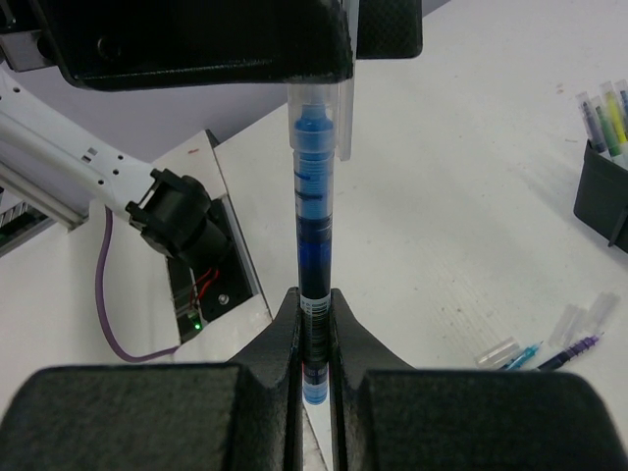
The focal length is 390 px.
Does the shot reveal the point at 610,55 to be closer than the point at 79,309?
Yes

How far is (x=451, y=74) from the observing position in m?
0.57

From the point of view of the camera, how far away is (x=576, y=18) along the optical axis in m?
0.54

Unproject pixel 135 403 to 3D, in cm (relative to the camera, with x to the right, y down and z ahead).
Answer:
(-1.5, 1.4, 3.2)

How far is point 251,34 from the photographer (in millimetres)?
67

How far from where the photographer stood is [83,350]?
0.55 meters

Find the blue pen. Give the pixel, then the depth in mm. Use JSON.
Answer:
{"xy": [314, 215], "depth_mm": 98}

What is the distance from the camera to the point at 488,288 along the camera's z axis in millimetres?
390

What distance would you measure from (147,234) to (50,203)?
15.47 inches

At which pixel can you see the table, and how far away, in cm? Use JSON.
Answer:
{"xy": [462, 206], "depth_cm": 45.1}

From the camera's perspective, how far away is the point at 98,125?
2.102ft

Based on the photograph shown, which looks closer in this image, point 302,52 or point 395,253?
point 302,52

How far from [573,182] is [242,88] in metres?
0.55

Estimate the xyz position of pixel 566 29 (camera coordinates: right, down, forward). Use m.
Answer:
(0.343, -0.297, 0.534)

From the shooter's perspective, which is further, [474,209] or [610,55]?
[610,55]

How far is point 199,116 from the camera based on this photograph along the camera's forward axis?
0.70 meters

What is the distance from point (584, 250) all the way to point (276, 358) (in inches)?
15.65

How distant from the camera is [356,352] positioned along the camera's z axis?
84 millimetres

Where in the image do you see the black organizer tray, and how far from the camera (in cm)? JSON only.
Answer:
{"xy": [600, 201], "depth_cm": 34.8}
